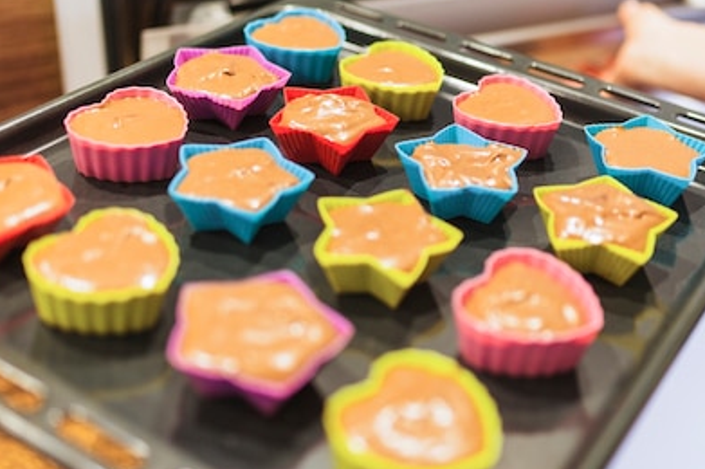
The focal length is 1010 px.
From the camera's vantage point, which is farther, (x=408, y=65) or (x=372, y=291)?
(x=408, y=65)

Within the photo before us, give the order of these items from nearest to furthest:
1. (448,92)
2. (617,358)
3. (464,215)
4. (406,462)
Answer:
(406,462), (617,358), (464,215), (448,92)

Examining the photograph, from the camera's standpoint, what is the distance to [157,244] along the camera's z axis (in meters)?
0.56

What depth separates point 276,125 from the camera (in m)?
0.66

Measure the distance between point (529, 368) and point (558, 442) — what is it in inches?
1.8

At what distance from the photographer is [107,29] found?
0.90m

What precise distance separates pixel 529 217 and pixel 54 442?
0.32 meters

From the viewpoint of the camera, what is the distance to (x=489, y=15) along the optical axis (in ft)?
3.15

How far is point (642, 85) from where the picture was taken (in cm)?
92

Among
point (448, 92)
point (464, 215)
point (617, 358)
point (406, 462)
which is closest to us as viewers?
point (406, 462)

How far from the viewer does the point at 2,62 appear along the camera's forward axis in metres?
0.86

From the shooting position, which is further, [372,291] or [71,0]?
[71,0]

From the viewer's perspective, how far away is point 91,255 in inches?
21.2

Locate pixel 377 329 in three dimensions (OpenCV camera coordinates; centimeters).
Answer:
(1, 5, 54)

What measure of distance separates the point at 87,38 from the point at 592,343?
55cm

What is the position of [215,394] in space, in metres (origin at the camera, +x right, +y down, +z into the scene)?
(-0.07, 0.08, 0.49)

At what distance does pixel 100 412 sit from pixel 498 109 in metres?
0.36

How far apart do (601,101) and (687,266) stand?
0.57ft

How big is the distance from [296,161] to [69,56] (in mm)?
312

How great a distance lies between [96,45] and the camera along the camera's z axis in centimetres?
89

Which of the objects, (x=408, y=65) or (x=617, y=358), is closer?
(x=617, y=358)

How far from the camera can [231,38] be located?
79 centimetres

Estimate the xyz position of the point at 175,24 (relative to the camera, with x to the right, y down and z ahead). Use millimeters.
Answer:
(-158, -188, 901)
